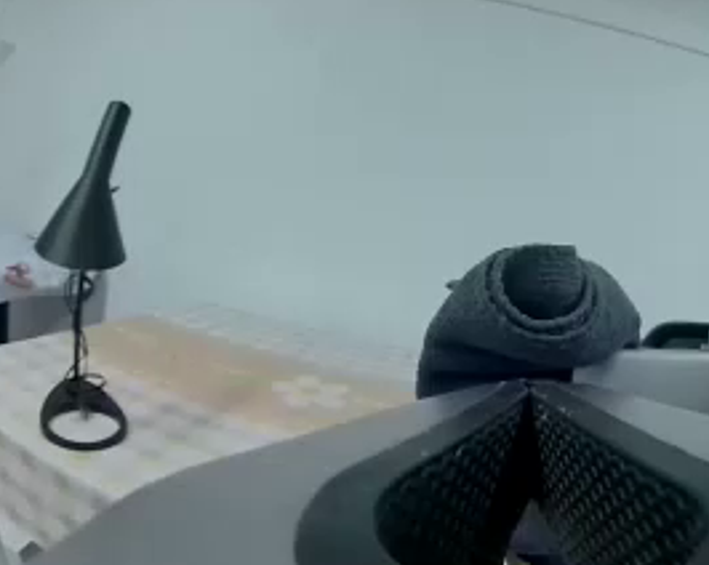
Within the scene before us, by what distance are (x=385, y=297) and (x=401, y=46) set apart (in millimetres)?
968

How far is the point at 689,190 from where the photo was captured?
1.172 meters

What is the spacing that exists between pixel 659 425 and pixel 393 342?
4.794ft

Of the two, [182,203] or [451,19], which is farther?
[182,203]

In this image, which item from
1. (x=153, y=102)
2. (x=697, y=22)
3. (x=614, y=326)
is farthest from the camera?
(x=153, y=102)

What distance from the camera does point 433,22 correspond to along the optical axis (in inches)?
54.03

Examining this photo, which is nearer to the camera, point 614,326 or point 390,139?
point 614,326

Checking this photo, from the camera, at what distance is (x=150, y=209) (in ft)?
5.812

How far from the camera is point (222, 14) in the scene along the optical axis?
63.32 inches

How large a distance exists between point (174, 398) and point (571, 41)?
170.3cm

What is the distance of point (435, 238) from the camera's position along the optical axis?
4.787 feet

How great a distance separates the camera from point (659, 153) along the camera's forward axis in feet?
3.900

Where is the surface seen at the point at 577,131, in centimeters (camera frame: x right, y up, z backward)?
(80.9, 55.6, -127.3)

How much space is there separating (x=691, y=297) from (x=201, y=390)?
5.378 ft

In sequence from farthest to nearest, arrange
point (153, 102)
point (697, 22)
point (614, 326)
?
point (153, 102), point (697, 22), point (614, 326)

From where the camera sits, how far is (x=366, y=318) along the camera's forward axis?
1.554m

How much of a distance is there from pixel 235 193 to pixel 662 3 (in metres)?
1.987

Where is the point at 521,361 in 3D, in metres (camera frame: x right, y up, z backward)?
(0.062, -0.033, -0.150)

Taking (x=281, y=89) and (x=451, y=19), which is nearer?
(x=451, y=19)

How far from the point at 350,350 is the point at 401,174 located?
2.102 ft

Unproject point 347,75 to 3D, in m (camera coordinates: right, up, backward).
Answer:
(-0.068, 0.785, -1.484)

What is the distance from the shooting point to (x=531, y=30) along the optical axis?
126.9 centimetres

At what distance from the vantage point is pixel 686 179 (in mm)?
1170
